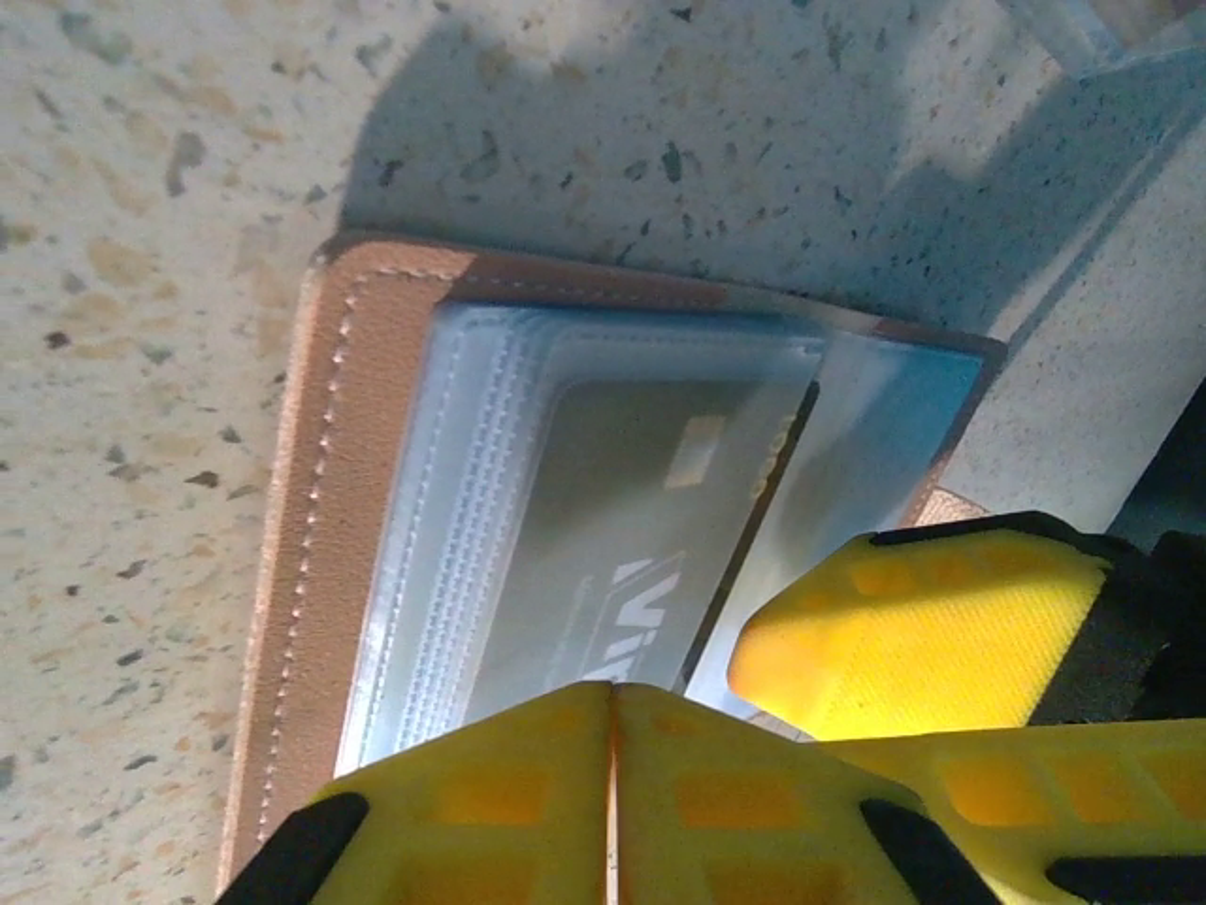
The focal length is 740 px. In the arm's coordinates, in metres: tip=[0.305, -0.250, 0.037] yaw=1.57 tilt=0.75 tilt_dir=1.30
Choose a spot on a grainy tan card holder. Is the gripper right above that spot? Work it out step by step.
Grainy tan card holder: at (374, 291)
Going straight down, the gripper lands at: (543, 650)
Error right in the image ≈ -0.010 m
Error up in the image ≈ 0.055 m
Image right, in the arm's axes = (cos(yaw), sin(yaw)) = (cos(1.57), sin(1.57)) = (0.001, 1.000)
Image up, in the arm's axes = (-sin(yaw), cos(yaw)) = (-1.000, 0.001)
Move = error right × image right + error up × image up = -0.010 × (0.001, 1.000) + 0.055 × (-1.000, 0.001) = (-0.055, -0.010) m
New position = tip + move = (0.305, -0.250) + (-0.055, -0.010) = (0.250, -0.260) m
Length of the move = √((-0.055)² + (-0.010)²) = 0.056 m
Lined up (within 0.02 m)? 0.056 ≥ 0.02, so no
